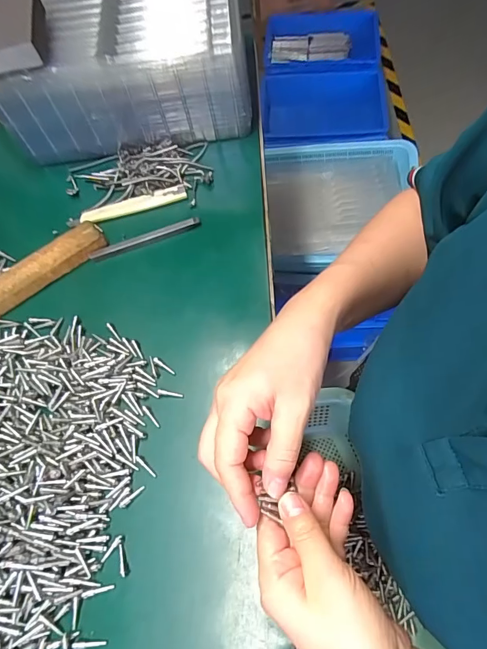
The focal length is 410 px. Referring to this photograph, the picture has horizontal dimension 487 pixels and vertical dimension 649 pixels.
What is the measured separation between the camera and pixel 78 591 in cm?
30.0

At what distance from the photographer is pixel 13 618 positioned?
0.294 meters

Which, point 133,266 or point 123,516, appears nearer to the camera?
point 123,516

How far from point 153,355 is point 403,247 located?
241mm

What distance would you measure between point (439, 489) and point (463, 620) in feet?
0.200

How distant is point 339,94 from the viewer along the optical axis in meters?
1.498

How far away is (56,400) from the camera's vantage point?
38.4cm

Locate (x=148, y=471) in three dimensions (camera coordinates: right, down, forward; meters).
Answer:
(-0.081, 0.129, 0.343)

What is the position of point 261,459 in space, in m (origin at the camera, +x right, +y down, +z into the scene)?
(0.013, 0.090, 0.258)

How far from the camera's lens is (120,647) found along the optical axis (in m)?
0.280

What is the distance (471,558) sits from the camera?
17.4 centimetres

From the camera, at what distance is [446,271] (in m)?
0.230

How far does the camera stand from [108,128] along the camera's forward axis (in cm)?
50.6

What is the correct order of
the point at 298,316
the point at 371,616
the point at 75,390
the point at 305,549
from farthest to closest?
the point at 75,390, the point at 298,316, the point at 305,549, the point at 371,616

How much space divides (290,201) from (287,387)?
0.657m

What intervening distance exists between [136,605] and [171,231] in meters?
0.359

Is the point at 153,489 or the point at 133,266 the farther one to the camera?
the point at 133,266

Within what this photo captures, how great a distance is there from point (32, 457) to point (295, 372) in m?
0.257

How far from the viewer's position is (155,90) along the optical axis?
1.554 feet

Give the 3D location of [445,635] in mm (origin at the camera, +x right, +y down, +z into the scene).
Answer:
(102, 158, 183)

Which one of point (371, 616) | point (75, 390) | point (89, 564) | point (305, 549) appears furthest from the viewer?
point (75, 390)

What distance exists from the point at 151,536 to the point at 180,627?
69 millimetres

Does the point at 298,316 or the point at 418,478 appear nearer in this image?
the point at 418,478
